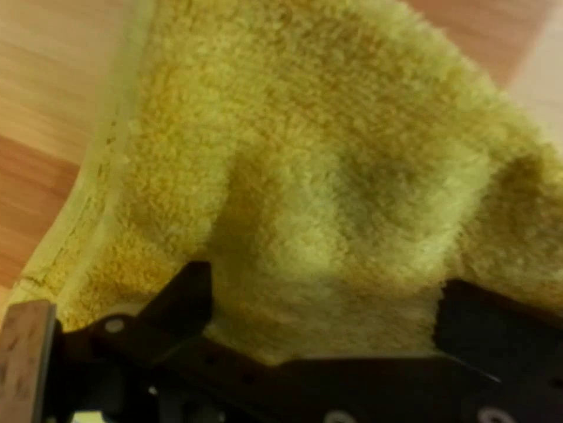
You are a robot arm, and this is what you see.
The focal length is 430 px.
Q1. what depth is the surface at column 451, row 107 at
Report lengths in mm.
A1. 117 mm

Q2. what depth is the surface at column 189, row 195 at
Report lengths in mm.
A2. 131 mm

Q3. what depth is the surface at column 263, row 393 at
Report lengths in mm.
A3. 78 mm

